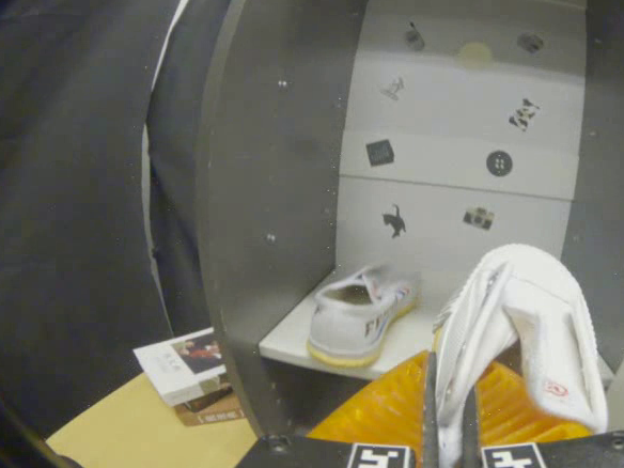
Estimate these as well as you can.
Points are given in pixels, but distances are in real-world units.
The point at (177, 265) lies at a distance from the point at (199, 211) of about 72.0 cm.
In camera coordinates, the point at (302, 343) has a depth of 32.2 cm.
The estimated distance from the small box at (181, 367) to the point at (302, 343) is 37.0 cm.
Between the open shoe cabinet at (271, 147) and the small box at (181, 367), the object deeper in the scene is the small box.
